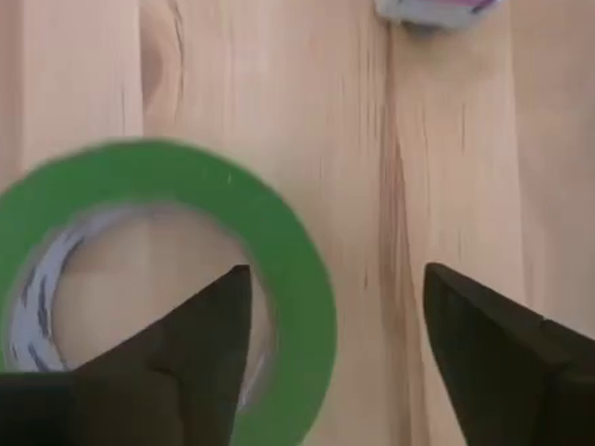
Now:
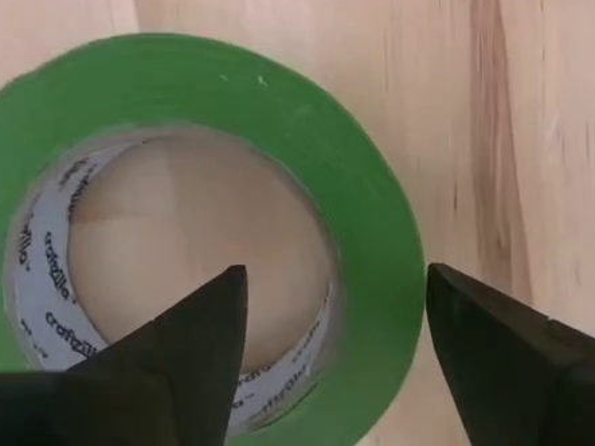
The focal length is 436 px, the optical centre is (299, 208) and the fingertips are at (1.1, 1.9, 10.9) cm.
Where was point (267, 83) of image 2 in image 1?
[234, 180]
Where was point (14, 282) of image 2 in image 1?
[13, 314]
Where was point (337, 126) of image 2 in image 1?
[280, 214]
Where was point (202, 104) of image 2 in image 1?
[185, 190]
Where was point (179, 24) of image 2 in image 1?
[173, 135]
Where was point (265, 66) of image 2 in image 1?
[233, 167]
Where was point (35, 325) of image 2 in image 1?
[21, 354]
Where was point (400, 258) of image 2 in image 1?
[321, 321]
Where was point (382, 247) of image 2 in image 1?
[306, 308]
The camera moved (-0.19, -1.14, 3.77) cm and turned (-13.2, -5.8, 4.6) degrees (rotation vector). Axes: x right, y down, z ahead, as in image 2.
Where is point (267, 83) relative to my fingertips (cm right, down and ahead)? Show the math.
In image 1: (234, 180)
Lens distortion: small
Without the rotation = (234, 180) rotated by (13.2, 5.8, -4.6) degrees = (271, 80)
Disparity in x = 271 − 267 = 4 px, too small to triangulate
Depth by eye ≈ 9.1 cm
Right of the camera = (x − centre x) × depth ÷ focal length = (267 − 299) × 9.1 ÷ 436 = -0.7 cm
Down from the camera = (y − centre y) × depth ÷ focal length = (83 − 208) × 9.1 ÷ 436 = -2.6 cm
Offset = (right, down, depth) − fingertips = (-0.7, -2.6, 9.1) − (1.1, 1.9, 10.9) = (-1.8, -4.5, -1.8) cm
If I closed now, would that point be between the fingertips? no
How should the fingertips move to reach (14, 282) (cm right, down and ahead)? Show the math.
In image 1: (13, 314)
Lens distortion: small
Without the rotation = (13, 314) rotated by (13.2, 5.8, -4.6) degrees = (85, 227)
Disparity in x = 85 − 14 = 71 px
Pixels from centre = 85 − 299 = -214 px
Depth = (focal length × move right − pixels from centre × move ahead) ÷ disparity = (436 × (-0.19) − (-214) × 3.77) ÷ 71 = (-82.84 − (-806.78)) ÷ 71 = 723.94 ÷ 71 = 10.2 cm
Right of the camera = (x − centre x) × depth ÷ focal length = (14 − 299) × 10.2 ÷ 436 = -6.7 cm
Down from the camera = (y − centre y) × depth ÷ focal length = (282 − 208) × 10.2 ÷ 436 = 1.7 cm
Offset = (right, down, depth) − fingertips = (-6.7, 1.7, 10.2) − (1.1, 1.9, 10.9) = (-7.8, -0.2, -0.7) cm
If I closed now, would that point be between the fingertips? no
